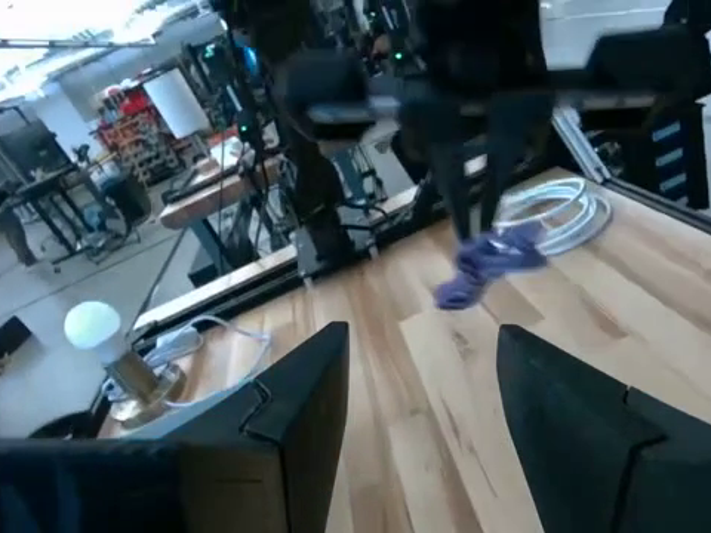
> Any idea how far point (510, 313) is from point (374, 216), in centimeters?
approximately 39.0 cm
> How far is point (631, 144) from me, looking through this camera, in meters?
approximately 0.747 m
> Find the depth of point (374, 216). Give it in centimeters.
approximately 84.1 cm
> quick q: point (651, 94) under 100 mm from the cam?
no
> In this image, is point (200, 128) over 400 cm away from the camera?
no
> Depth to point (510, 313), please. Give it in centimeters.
approximately 49.9 cm
